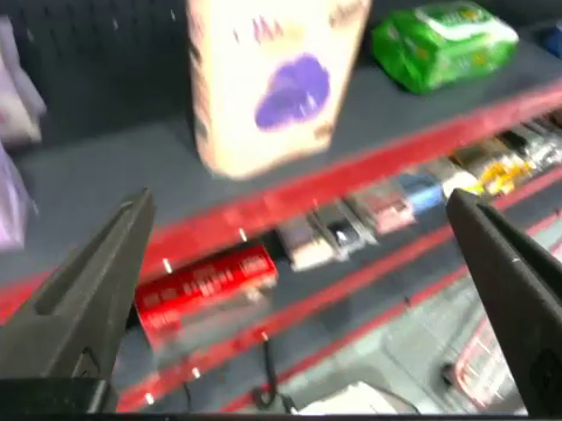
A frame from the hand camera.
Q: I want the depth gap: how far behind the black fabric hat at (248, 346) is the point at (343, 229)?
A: not in frame
